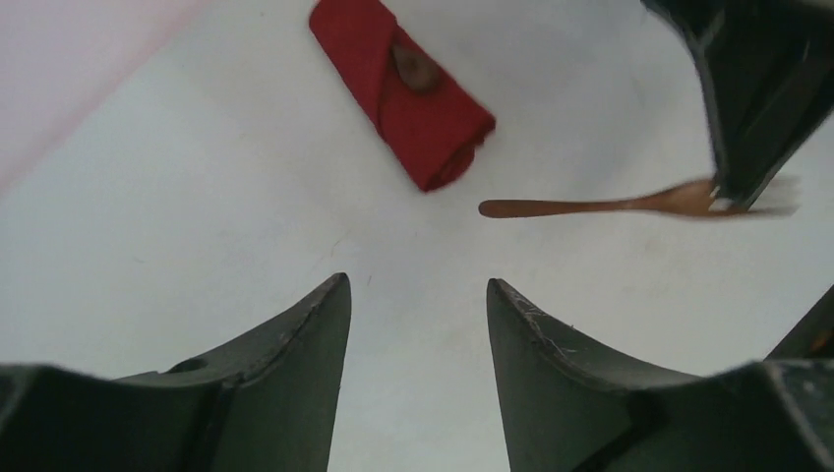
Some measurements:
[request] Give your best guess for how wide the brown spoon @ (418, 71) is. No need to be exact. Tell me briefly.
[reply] The real width of the brown spoon @ (418, 71) is roughly 33 millimeters.
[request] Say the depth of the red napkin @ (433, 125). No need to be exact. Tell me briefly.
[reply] The estimated depth of the red napkin @ (433, 125) from the camera is 383 millimeters.
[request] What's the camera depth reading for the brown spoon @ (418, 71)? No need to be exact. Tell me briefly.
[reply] The z-distance from the camera to the brown spoon @ (418, 71) is 399 millimeters.
